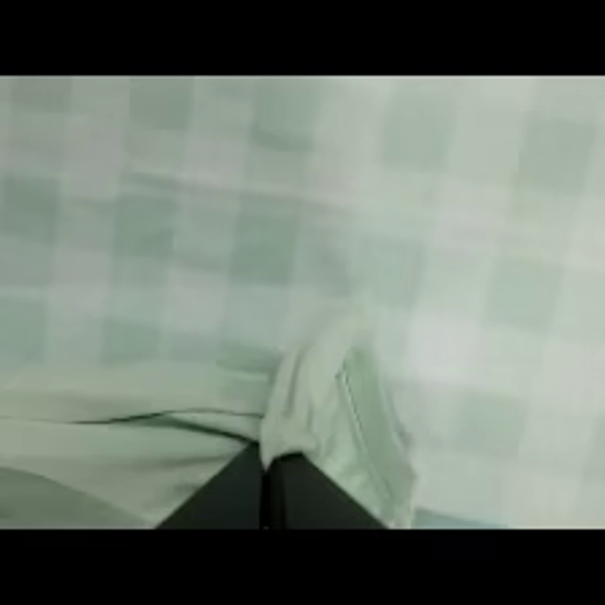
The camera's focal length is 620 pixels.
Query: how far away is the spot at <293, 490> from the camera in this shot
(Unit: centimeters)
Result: about 15.4 cm
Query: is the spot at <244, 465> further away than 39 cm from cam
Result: nope
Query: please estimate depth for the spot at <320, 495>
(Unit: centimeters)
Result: about 14.9 cm
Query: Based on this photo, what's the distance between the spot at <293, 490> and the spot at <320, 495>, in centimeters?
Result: about 0.8 cm
